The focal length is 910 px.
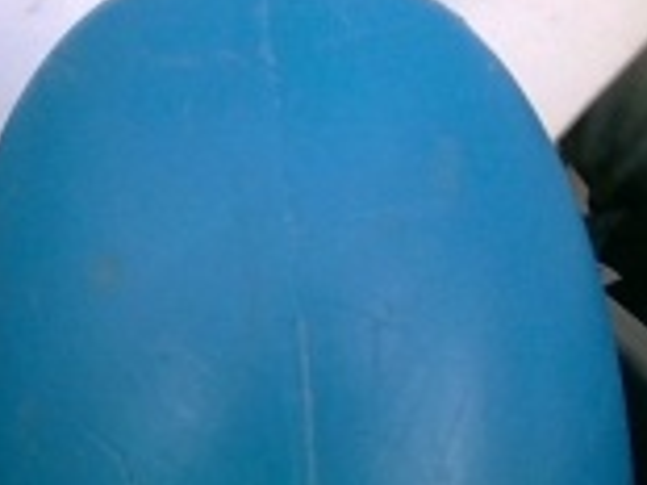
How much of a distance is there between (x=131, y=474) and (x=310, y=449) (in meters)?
0.014

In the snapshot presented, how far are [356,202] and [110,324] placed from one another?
23mm

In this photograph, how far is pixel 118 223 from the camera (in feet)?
0.249

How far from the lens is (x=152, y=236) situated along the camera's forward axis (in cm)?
7.5

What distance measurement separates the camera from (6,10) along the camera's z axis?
393 mm

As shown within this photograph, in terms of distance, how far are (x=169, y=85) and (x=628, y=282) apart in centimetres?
53.9

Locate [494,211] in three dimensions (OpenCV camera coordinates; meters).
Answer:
(0.015, -0.003, 0.084)

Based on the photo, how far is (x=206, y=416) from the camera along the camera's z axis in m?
0.069

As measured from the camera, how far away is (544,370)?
0.259ft

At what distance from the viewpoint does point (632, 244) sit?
0.601 metres

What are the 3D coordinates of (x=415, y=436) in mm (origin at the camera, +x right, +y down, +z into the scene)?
(7, 15, 71)

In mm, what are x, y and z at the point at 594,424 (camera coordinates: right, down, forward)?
(23, 16, 81)

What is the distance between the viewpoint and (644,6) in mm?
445

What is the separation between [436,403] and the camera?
0.240ft

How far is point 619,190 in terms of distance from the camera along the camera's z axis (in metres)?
0.633

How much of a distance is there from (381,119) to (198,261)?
2.2 cm
